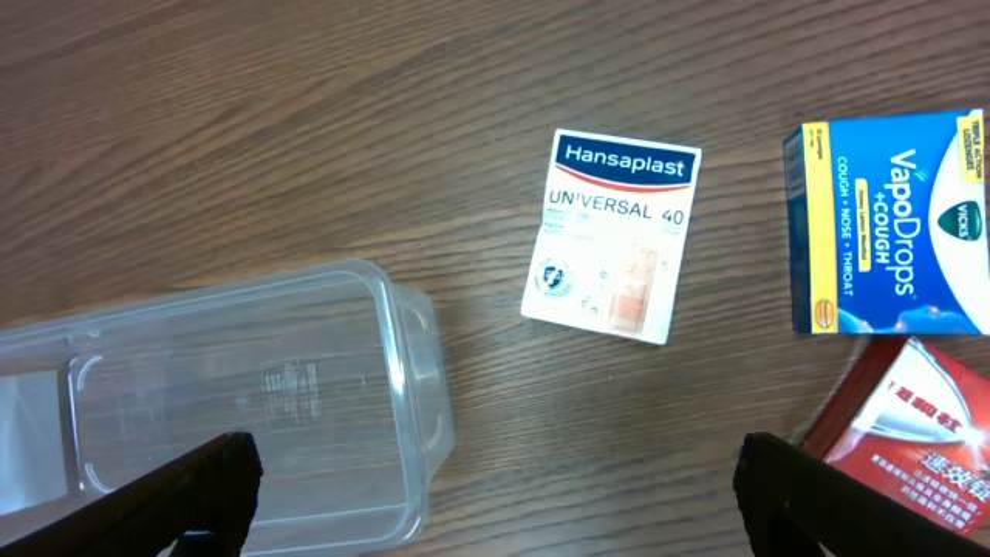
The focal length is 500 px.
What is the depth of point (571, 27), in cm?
31.8
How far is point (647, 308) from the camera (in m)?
0.27
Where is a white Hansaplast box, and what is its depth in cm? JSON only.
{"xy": [610, 234], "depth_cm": 26.8}
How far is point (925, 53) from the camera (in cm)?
27.7
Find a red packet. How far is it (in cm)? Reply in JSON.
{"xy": [913, 441], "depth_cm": 24.3}
